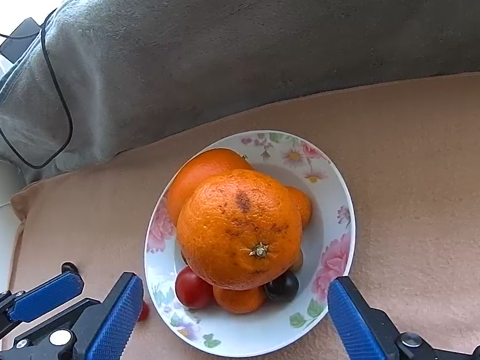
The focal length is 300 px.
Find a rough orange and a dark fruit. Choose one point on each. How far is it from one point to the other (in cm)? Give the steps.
Rough orange: at (239, 230), depth ≈ 14.9 cm
Dark fruit: at (283, 286), depth ≈ 18.7 cm
Difference across the image ≈ 5.1 cm
Depth difference = 18.7 - 14.9 = 3.8 cm
Distance = √(difference across the image² + depth difference²) = √(5.1² + 3.8²) = 6.4 cm
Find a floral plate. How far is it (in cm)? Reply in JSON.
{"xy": [332, 196], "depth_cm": 19.6}
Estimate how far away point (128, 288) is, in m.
0.10
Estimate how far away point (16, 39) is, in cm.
27.4
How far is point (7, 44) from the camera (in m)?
0.27
